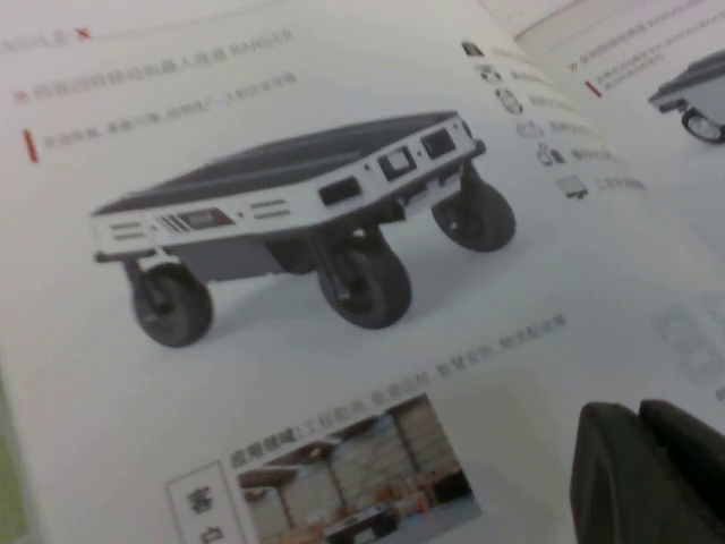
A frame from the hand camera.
In three-dimensional space, how far apart are the surface at (719, 448) and the surface at (625, 434)? In centimeters, please.
1.1
Estimate how far from the lens the surface at (702, 442) is. In centimeters, please.
9.0
the surface at (719, 448) further than 20 centimeters from cam
no
Compute the norm of the vector from the surface at (705, 449) to the surface at (702, 442). In centimeters, please.
0.2
Is it more than 18 centimeters from the camera to the surface at (625, 434)?
no
Can you tell how far the surface at (705, 449) is from the camera? In centimeters, please.
8.8
Need depth of the surface at (649, 422) from the camera. In centimeters, please.
9.8
